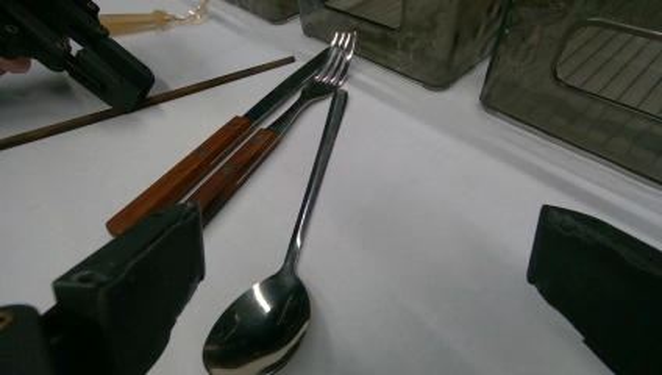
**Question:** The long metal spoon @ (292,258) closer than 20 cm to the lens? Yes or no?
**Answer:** yes

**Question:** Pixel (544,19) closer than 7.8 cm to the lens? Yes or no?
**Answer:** no

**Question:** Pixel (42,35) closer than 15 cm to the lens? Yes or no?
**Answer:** no

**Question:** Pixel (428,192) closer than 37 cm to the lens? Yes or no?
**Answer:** yes

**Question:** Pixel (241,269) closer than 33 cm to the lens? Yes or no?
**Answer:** yes

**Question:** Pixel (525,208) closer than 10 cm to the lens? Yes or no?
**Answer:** no

